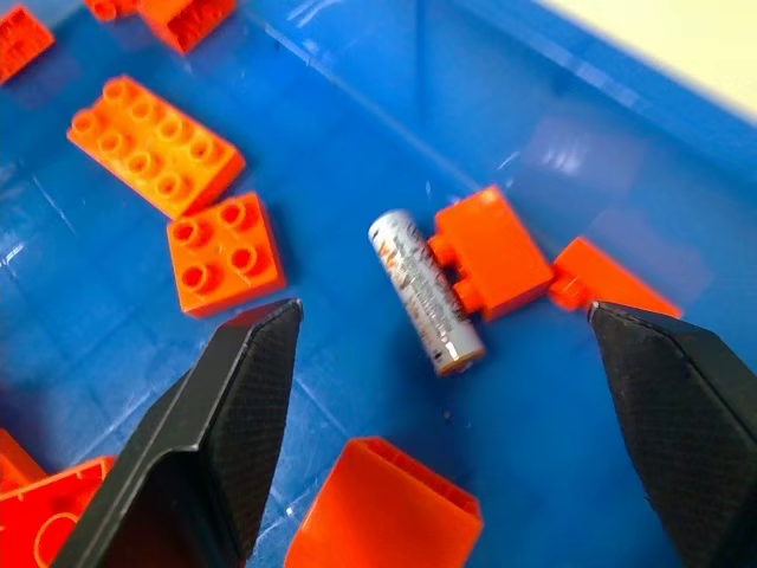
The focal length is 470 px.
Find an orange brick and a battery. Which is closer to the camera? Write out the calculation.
Orange brick: at (163, 154), depth ≈ 15.5 cm
Battery: at (453, 346), depth ≈ 11.5 cm
Comparison: 11.5 < 15.5
Answer: battery
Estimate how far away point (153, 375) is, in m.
0.14
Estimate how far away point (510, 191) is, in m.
0.14
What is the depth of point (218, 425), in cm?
6.1
